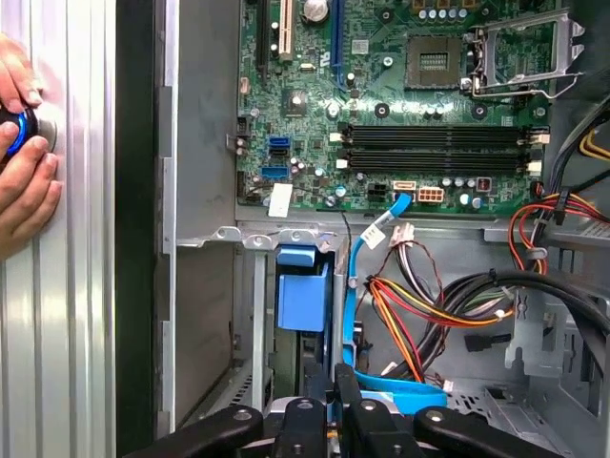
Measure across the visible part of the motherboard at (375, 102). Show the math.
Actual size ≈ 24.4 cm
Opposite edges: (238, 98), (548, 109)
Size in pixels = √((548 − 238)² + (109 − 98)²) = 310 px
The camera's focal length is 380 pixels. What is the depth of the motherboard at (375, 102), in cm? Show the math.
Depth = focal length × actual size / size in pixels = 380 × 24.4 / 310 = 29.9 cm
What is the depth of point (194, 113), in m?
0.24
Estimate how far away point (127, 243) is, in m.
0.17
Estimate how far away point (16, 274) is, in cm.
37.9
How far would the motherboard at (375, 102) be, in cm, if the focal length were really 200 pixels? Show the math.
Depth = focal length × actual size / size in pixels = 200 × 24.4 / 310 = 15.7 cm
